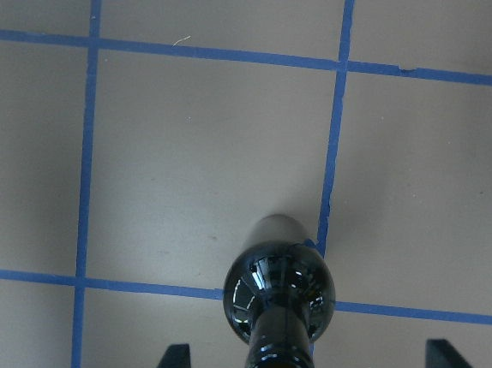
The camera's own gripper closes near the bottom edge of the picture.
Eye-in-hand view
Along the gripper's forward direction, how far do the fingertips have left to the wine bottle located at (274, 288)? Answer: 7.0 cm
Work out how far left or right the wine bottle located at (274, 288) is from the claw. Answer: 1.3 cm to the left
